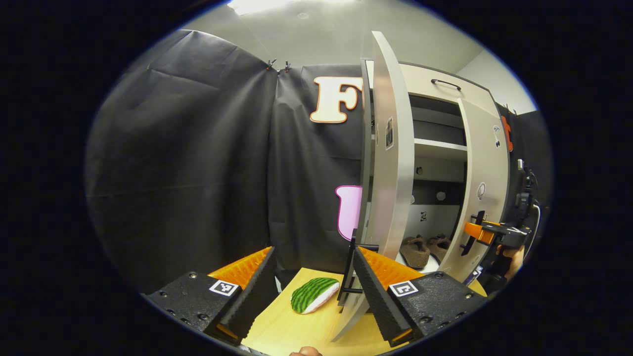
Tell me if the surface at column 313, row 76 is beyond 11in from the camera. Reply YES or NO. YES
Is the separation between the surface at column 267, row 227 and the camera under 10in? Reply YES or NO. NO
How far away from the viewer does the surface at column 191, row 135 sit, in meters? Approx. 0.343m
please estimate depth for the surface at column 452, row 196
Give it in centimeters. Approx. 50.6cm
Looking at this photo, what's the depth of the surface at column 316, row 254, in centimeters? Approx. 67.1cm
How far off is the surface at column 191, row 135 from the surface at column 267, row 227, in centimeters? Approx. 53.4cm
